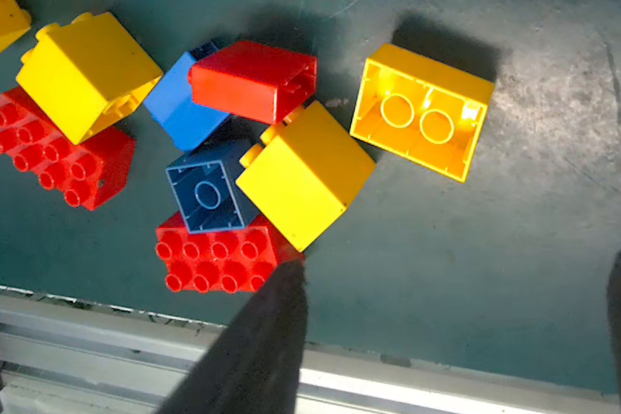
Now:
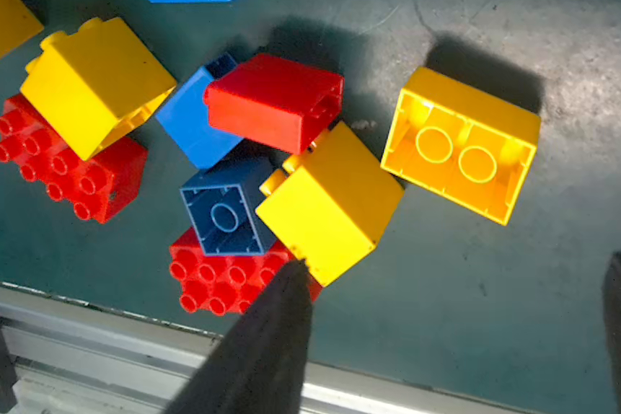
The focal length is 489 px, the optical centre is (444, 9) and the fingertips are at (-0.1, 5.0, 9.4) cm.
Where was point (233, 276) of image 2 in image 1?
[216, 252]
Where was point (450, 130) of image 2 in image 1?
[412, 96]
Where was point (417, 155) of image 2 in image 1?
[382, 121]
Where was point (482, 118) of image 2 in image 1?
[440, 83]
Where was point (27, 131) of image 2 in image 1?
[20, 123]
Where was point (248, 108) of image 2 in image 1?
[228, 84]
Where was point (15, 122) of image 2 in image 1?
[9, 115]
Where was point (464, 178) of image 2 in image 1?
[425, 140]
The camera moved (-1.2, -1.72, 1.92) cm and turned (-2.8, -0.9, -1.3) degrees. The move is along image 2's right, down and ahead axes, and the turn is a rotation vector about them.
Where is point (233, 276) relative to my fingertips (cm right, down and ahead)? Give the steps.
Same point in image 1: (216, 252)
Lens distortion: small
Without the rotation = (216, 252) rotated by (2.8, 0.9, 1.3) degrees = (225, 216)
Shift in y = 216 - 276 = -60 px
Pixels from centre = 216 - 9 = 207 px
Depth = (focal length * move down - pixels from centre * move ahead) / shift = (489 * (-1.72) - 207 * 1.92) / (-60) = (-841.08 - 397.44) / (-60) = -1238.52 / (-60) = 20.6 cm
Right of the camera: about -9.0 cm
Down from the camera: about 10.5 cm
Offset = (right, down, depth) - fingertips = (-9.0, 10.5, 20.6) - (-0.1, 5.0, 9.4) = (-8.9, 5.5, 11.2) cm
Between the fingers? no
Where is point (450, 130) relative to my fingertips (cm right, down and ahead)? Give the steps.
Same point in image 1: (412, 96)
Lens distortion: small
Without the rotation = (412, 96) rotated by (2.8, 0.9, 1.3) degrees = (418, 71)
Shift in y = 71 - 130 = -59 px
Pixels from centre = 71 - 9 = 62 px
Depth = (focal length * move down - pixels from centre * move ahead) / shift = (489 * (-1.72) - 62 * 1.92) / (-59) = (-841.08 - 119.04) / (-59) = -960.12 / (-59) = 16.3 cm
Right of the camera: about 0.2 cm
Down from the camera: about 3.8 cm
Offset = (right, down, depth) - fingertips = (0.2, 3.8, 16.3) - (-0.1, 5.0, 9.4) = (0.3, -1.2, 6.9) cm
Between the fingers? no
